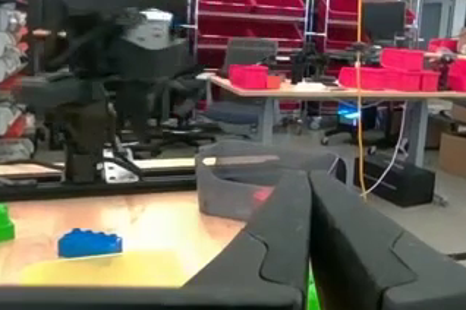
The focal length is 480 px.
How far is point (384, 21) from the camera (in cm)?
392.3
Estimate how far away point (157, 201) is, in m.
0.71
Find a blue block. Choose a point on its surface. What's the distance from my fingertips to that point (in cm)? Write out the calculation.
Where the fingertips would meet: at (304, 188), depth ≈ 10.9 cm
Blue block: at (85, 243), depth ≈ 52.1 cm
Forward = object depth − fingertip depth = 52.1 − 10.9 = 41.2 cm
Right of the fingertips ≈ -20.1 cm
Down from the fingertips ≈ 13.1 cm
Straight-line distance = √(forward² + right² + down²) = √(41.2² + (-20.1)² + 13.1²) = 47.7 cm
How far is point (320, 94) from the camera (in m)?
2.59
